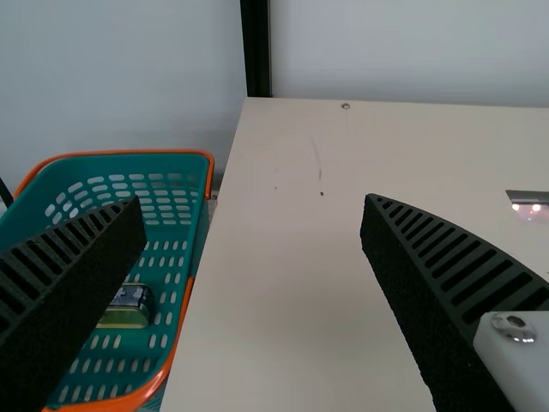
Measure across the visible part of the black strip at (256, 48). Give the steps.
Physical size ≈ 3.9 cm
Opposite edges: (244, 48), (270, 48)
Size in the image = 270 - 244 = 26 px
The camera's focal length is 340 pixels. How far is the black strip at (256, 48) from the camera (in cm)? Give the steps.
Distance = focal length * physical size / size in the image = 340 * 3.9 / 26 = 51.0 cm
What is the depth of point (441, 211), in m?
0.40
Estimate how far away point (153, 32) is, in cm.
54.6
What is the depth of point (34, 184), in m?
0.48
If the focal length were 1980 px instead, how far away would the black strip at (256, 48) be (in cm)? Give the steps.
Distance = focal length * physical size / size in the image = 1980 * 3.9 / 26 = 297.0 cm
